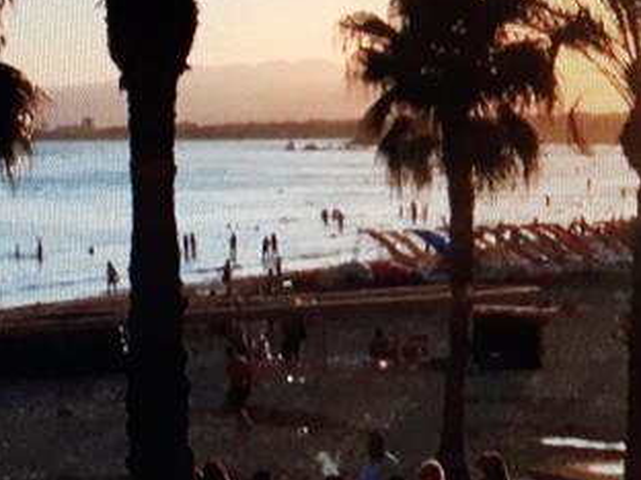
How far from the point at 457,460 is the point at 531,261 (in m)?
41.2

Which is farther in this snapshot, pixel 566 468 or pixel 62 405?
pixel 62 405

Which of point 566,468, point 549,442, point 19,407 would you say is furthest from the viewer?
point 19,407

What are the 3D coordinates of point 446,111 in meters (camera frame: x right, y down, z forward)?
(1.73, -1.79, 24.37)

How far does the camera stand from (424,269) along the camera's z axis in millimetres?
54957

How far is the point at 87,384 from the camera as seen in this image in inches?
1411

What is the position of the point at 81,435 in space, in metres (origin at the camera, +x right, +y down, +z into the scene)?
(-4.16, 3.42, 29.77)

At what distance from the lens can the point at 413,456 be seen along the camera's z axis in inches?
1058

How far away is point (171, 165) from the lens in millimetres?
7481

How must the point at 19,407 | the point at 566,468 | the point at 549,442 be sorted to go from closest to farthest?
the point at 566,468, the point at 549,442, the point at 19,407

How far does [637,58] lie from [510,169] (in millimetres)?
10195

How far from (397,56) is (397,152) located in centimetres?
247

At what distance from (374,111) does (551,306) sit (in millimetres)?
22903

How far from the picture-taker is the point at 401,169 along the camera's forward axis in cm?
2718

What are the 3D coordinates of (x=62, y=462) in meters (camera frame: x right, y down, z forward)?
(-4.09, 3.55, 27.18)

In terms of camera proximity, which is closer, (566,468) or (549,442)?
(566,468)

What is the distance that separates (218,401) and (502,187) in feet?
32.8

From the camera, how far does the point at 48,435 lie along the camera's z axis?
29787 mm

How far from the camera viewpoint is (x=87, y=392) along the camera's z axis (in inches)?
1373

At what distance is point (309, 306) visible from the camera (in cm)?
3138

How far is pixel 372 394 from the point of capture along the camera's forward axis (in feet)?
112

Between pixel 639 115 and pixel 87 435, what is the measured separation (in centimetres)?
1623
